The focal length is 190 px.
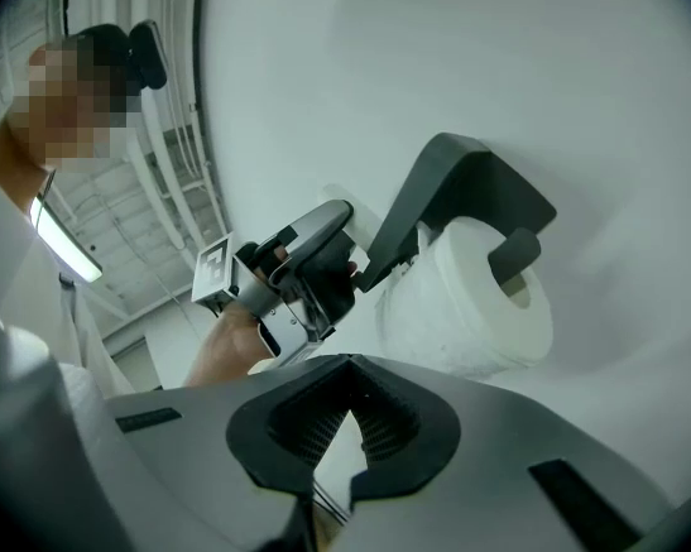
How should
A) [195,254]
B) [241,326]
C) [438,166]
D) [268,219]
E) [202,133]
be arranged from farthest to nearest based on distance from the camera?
[195,254] → [202,133] → [268,219] → [241,326] → [438,166]

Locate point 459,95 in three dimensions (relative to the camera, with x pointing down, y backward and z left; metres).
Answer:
(-0.152, -0.106, -0.095)

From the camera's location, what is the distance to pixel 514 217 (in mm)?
125

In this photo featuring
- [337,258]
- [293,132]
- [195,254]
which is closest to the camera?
[337,258]

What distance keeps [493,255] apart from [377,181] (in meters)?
0.18

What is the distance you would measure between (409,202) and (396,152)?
12.3 centimetres

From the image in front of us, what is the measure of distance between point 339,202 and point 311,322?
0.379ft

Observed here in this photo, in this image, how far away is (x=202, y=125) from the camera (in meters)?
0.86

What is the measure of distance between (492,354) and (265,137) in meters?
0.54

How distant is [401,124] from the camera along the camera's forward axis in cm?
15.9

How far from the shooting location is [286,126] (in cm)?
29.9

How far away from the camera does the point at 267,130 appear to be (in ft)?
1.17

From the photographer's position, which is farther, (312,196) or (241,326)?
(312,196)

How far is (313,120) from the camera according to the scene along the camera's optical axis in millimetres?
242

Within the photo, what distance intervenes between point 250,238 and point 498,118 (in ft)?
3.82

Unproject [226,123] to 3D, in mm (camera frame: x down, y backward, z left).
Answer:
(-587, -555, 478)

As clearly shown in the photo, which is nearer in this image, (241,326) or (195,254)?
(241,326)

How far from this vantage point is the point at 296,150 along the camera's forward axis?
31.3 centimetres

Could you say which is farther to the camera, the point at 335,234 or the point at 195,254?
the point at 195,254

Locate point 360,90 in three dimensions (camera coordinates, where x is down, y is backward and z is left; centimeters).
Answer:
(-21.5, -16.4, -1.5)

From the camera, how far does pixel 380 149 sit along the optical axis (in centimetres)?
19.4

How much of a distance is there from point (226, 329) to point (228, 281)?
55 millimetres

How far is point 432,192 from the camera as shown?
9.1 cm
